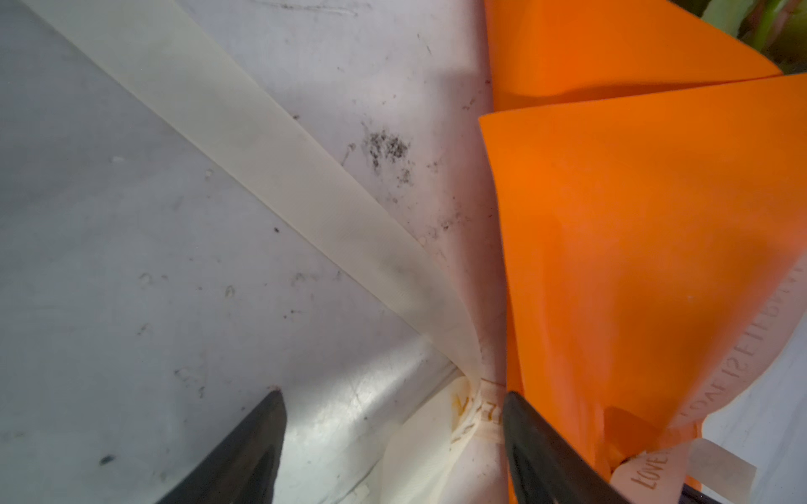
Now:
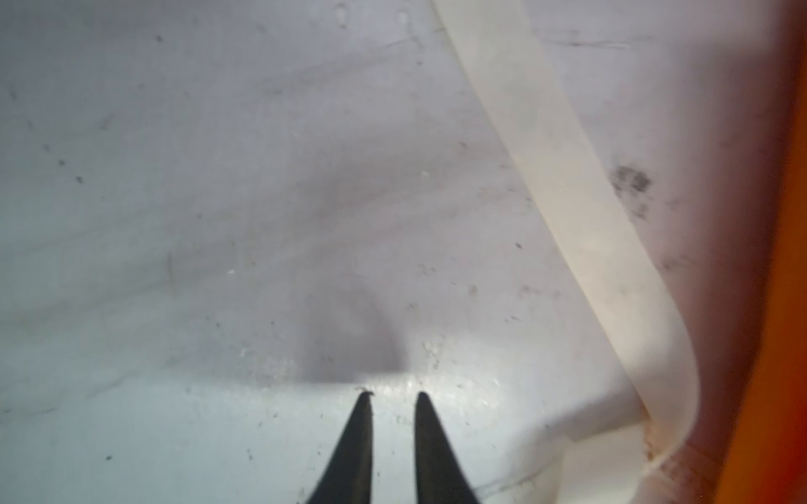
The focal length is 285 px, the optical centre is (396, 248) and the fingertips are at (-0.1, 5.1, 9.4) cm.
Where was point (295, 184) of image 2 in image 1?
out of view
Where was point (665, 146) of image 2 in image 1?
[412, 111]
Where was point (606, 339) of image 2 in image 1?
[389, 308]
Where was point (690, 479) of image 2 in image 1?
[500, 414]
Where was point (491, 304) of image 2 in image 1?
[258, 303]
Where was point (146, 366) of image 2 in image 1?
out of view
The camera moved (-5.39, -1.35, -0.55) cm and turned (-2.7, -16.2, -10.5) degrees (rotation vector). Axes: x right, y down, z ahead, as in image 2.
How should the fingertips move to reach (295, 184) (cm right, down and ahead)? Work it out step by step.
Match in image 1: out of view, so can't triangulate
Depth ≈ 9.1 cm
Right of the camera = (x - centre x) · depth / focal length = (295 - 396) · 9.1 / 285 = -3.2 cm
Down from the camera = (y - centre y) · depth / focal length = (184 - 248) · 9.1 / 285 = -2.0 cm
From the fingertips = (right, down, depth) - fingertips = (-3.2, -2.0, 9.1) - (-0.1, 5.1, 9.4) = (-3.1, -7.1, -0.3) cm
Between the fingers? no
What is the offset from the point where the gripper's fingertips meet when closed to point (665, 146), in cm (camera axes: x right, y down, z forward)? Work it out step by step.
Match in image 1: (412, 111)
Lens distortion: small
With the camera's turn undone = (412, 111) rotated by (2.7, 16.2, 10.5) degrees = (527, 97)
Disparity in x = 527 - 665 = -138 px
Pixels from centre = 527 - 396 = 131 px
Depth = (focal length · move right - pixels from centre · move ahead) / disparity = (285 · (-5.39) - 131 · (-0.55)) / (-138) = (-1536.15 - (-72.05)) / (-138) = -1464.1 / (-138) = 10.6 cm
Right of the camera ≈ 10.1 cm
Down from the camera ≈ -3.6 cm
From the fingertips = (right, down, depth) - fingertips = (10.1, -3.6, 10.6) - (-0.1, 5.1, 9.4) = (10.2, -8.7, 1.2) cm
Between the fingers? no
